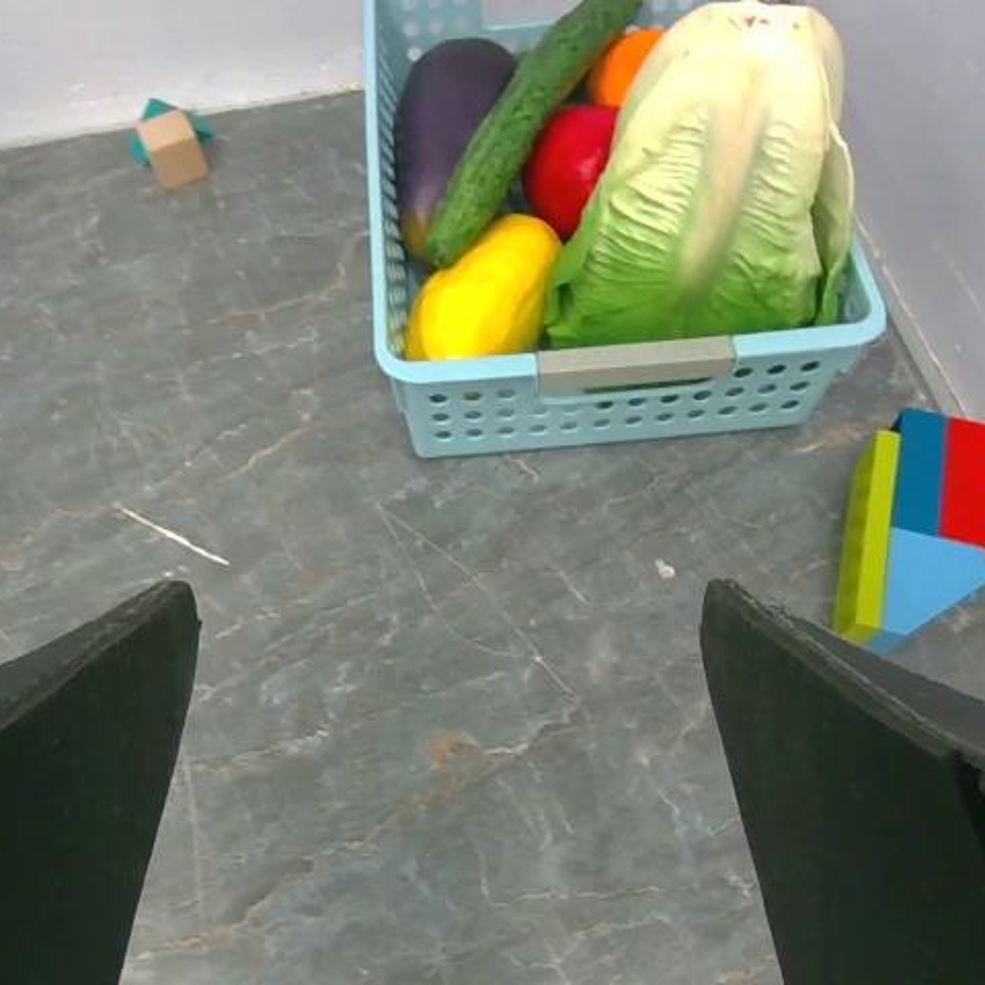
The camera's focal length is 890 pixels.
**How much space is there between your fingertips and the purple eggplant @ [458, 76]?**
15.6 in

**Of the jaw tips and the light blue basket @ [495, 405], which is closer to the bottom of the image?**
the jaw tips

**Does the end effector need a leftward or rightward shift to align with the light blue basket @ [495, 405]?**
right

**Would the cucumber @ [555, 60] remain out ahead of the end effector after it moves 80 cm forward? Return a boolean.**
false

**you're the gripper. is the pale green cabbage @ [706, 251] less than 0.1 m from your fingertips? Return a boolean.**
false

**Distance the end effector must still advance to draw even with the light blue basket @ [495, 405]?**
7.7 in

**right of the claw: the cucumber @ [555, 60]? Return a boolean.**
true

